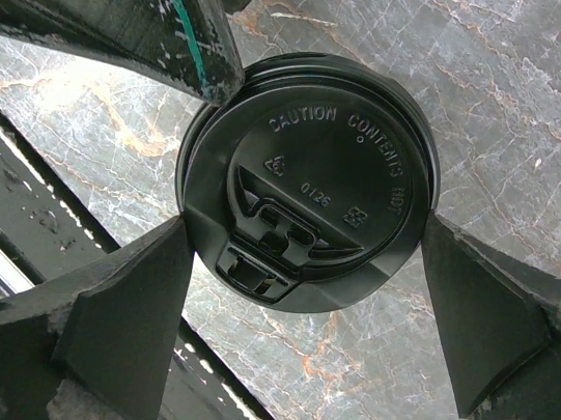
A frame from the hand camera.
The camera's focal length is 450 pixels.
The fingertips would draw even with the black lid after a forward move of 0.5 cm.
